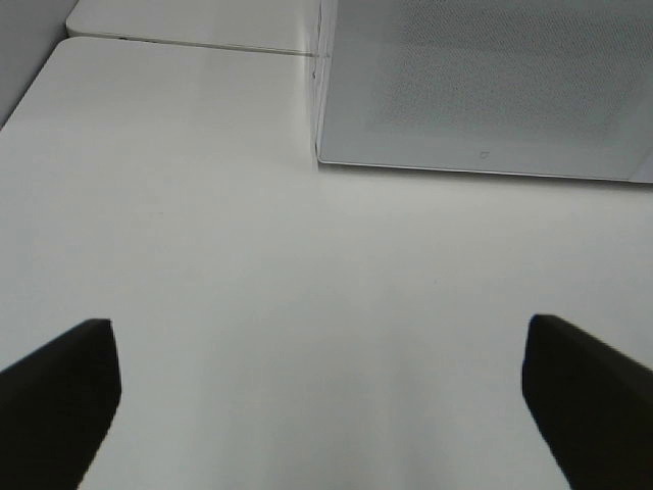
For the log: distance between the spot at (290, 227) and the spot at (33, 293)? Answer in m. 0.216
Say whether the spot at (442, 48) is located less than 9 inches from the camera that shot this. No.
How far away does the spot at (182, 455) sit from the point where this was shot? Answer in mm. 329
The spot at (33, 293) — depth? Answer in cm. 40.2
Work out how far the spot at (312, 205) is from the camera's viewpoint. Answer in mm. 489
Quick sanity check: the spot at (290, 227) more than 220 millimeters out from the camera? Yes.
